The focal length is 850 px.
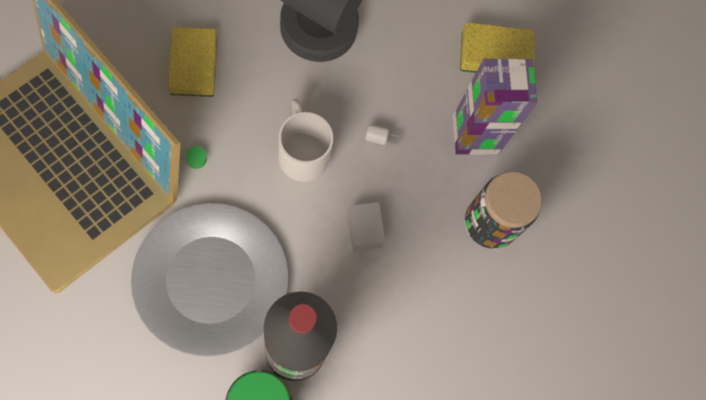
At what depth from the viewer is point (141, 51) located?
1348 mm

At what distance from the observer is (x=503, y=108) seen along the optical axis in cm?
117.0

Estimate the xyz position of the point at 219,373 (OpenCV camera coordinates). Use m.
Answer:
(-0.191, 0.248, 1.218)

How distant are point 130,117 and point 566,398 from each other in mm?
746

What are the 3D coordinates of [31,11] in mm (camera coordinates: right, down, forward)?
(-511, -299, 1351)

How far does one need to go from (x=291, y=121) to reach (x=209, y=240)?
21.5cm

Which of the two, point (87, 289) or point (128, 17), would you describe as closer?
point (87, 289)

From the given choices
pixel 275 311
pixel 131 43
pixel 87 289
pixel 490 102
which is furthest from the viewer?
pixel 131 43

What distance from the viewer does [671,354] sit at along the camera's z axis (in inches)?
50.63

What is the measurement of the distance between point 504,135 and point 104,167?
600 millimetres

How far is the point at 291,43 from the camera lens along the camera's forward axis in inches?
52.89

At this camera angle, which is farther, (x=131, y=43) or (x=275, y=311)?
(x=131, y=43)

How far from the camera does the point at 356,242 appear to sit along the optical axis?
49.37 inches

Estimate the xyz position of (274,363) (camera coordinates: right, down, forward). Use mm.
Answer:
(-102, 212, 1102)

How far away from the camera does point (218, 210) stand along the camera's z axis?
1270 millimetres

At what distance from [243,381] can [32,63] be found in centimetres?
60.8

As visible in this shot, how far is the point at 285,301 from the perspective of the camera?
3.291 feet

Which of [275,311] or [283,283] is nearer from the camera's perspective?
[275,311]

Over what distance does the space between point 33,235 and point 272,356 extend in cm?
43.8

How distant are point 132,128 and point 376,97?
0.390 meters

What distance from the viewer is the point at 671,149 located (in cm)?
138.4

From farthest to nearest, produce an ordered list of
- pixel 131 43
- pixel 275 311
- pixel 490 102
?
pixel 131 43 > pixel 490 102 > pixel 275 311

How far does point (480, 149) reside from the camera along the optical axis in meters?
1.328
